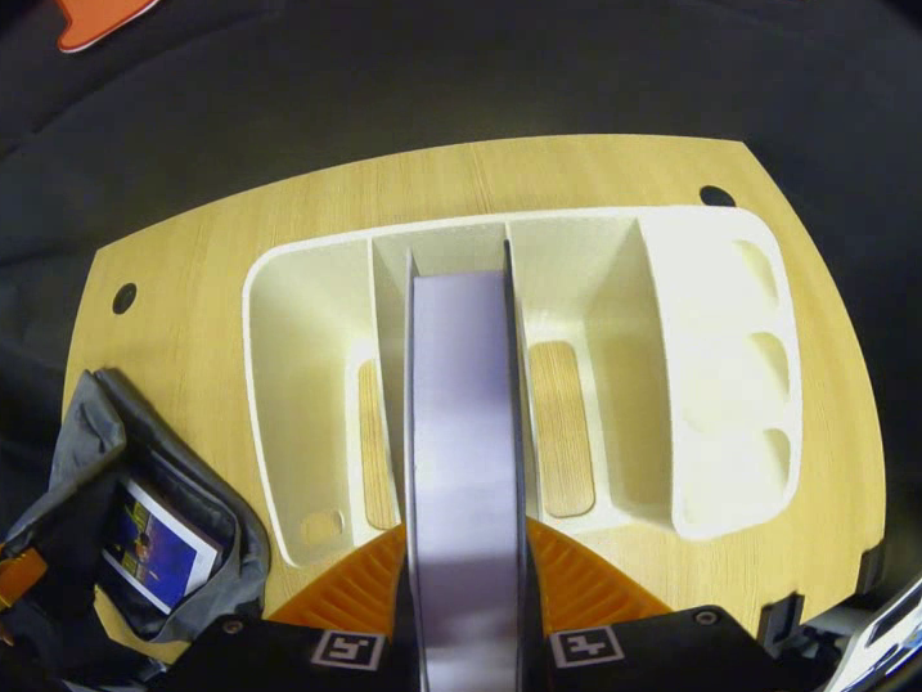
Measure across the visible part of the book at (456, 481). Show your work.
True span ≈ 3.3 cm
Opposite edges: (405, 482), (521, 480)
Span in pixels = sqrt((521 - 405)^2 + (482 - 480)^2) = 116 px
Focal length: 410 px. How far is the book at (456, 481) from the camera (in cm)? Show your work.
Distance = focal length * true span / span in pixels = 410 * 3.3 / 116 = 11.7 cm
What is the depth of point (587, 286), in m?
0.30
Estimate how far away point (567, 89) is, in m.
0.34
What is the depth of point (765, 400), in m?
0.20
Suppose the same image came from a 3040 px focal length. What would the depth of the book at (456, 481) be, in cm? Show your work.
Distance = focal length * true span / span in pixels = 3040 * 3.3 / 116 = 86.5 cm
